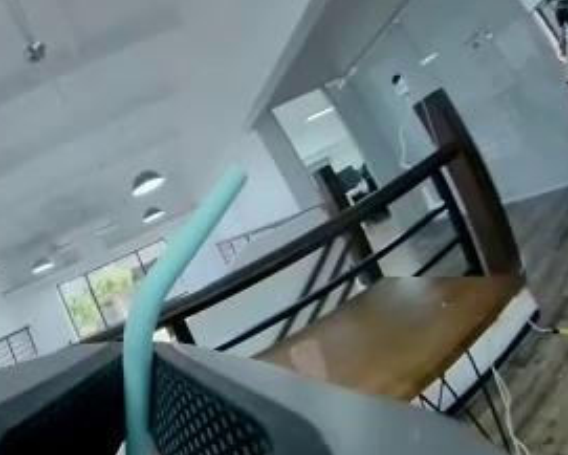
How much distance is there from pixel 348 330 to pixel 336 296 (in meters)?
2.118

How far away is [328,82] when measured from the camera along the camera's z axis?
4.776m

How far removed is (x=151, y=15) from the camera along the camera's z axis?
294.6 cm

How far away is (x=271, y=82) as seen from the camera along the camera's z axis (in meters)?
2.923

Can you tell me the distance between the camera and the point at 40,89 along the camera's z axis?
2.728m

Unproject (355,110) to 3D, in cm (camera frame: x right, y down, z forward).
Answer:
(113.4, -169.2, 486.1)

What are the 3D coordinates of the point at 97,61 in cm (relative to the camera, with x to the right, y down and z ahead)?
(-207.3, -202.1, 300.5)

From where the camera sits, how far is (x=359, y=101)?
16.014 ft

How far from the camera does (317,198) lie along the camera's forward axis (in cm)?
431.3

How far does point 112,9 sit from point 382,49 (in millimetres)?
3374

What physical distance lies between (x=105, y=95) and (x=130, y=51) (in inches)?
33.78

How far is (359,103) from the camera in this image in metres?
4.878

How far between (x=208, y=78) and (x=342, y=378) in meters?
3.929

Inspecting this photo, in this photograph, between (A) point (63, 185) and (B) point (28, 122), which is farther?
(A) point (63, 185)

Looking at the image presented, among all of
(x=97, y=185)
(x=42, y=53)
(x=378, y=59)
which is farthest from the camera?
(x=97, y=185)

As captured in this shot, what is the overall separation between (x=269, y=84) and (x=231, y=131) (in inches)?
51.86

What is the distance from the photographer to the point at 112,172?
5.657m

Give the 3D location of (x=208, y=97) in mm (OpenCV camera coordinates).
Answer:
(-956, -1827, 4194)

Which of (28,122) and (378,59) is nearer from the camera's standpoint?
(28,122)

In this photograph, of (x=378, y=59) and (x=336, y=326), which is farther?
(x=378, y=59)

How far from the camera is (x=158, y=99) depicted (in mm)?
4634

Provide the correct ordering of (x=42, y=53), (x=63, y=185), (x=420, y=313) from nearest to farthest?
(x=420, y=313), (x=42, y=53), (x=63, y=185)

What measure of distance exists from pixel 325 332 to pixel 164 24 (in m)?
3.770
